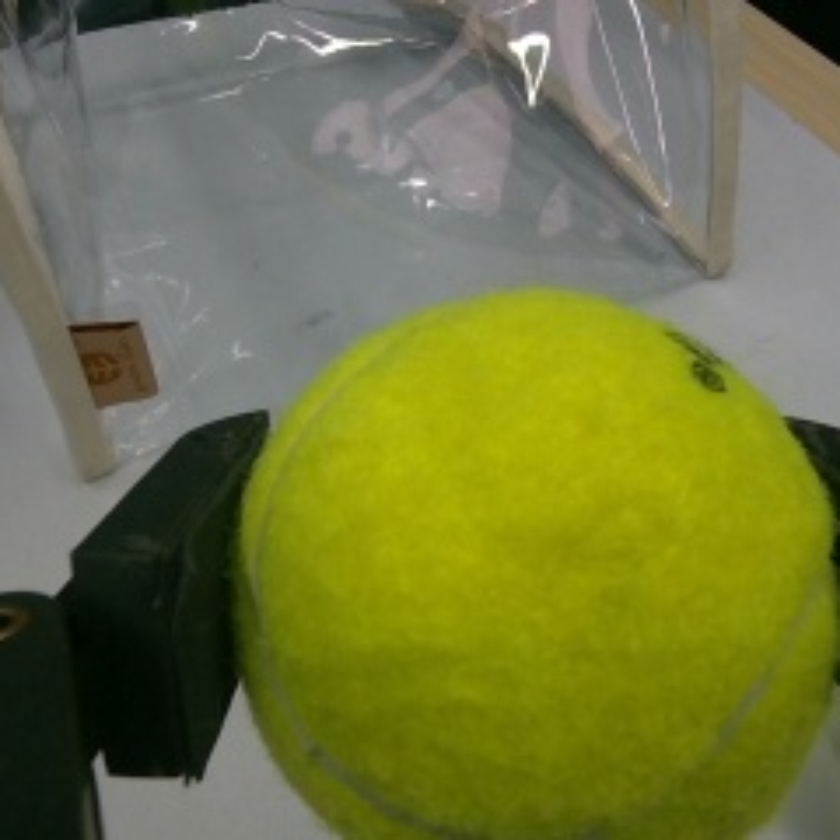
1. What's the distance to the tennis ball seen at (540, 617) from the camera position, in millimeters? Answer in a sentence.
Looking through the camera, the tennis ball seen at (540, 617) is about 64 millimeters away.
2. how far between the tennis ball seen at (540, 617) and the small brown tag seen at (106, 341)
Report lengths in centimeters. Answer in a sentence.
The small brown tag seen at (106, 341) lies at a distance from the tennis ball seen at (540, 617) of about 17.3 centimeters.
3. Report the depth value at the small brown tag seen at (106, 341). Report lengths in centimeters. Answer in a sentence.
Seen from the camera, the small brown tag seen at (106, 341) lies at a depth of 20.0 centimeters.
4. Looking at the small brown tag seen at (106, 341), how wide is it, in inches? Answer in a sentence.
The width of the small brown tag seen at (106, 341) is 0.7 inches.
